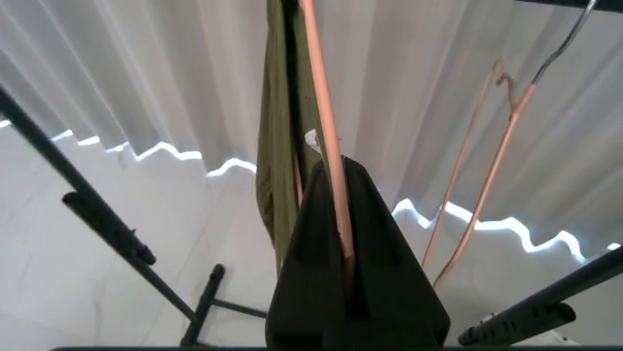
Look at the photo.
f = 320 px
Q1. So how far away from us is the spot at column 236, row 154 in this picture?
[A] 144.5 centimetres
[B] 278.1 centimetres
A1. [A]

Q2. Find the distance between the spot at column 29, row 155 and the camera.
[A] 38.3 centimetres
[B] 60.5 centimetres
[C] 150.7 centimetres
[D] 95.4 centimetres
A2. [C]

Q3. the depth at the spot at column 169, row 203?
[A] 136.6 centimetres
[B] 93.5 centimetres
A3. [A]

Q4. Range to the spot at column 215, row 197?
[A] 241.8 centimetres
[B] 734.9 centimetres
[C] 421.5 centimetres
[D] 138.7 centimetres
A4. [D]

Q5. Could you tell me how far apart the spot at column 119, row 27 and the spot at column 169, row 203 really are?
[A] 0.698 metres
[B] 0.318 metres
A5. [A]

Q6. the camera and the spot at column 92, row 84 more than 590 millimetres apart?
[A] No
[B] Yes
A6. [B]

